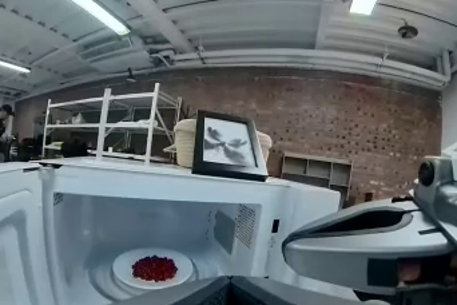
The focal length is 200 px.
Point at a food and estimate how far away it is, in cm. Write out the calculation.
Pixel: (154, 268)
Endpoints: (132, 268), (177, 268)
Size in the image = 177 − 132 = 45 px
Physical size ≈ 8.5 cm
Depth = focal length × physical size / size in the image = 200 × 8.5 / 45 = 37.8 cm
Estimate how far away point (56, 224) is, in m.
0.200
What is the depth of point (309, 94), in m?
2.569
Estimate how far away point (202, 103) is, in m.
2.933
